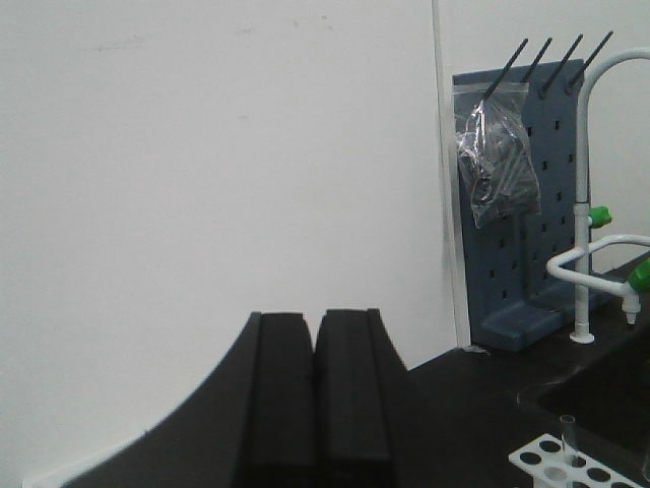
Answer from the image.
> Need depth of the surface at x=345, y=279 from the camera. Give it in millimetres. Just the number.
881
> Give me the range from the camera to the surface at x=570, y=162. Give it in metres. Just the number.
1.130
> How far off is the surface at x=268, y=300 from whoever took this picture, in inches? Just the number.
31.6
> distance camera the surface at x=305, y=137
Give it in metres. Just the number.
0.801
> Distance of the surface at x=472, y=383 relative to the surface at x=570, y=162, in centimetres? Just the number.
55.8
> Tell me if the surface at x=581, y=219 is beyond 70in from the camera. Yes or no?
no
